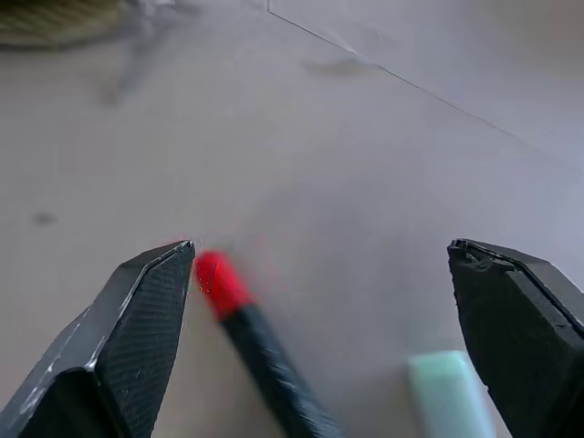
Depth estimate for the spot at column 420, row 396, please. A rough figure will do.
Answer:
0.12 m.
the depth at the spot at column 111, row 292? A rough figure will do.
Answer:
0.07 m.
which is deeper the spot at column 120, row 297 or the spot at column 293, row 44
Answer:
The spot at column 293, row 44.
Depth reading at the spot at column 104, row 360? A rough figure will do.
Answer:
0.06 m.
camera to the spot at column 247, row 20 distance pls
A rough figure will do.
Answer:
0.25 m.
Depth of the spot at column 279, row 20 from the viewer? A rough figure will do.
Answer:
0.25 m.
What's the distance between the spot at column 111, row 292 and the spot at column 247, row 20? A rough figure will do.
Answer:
0.23 m.
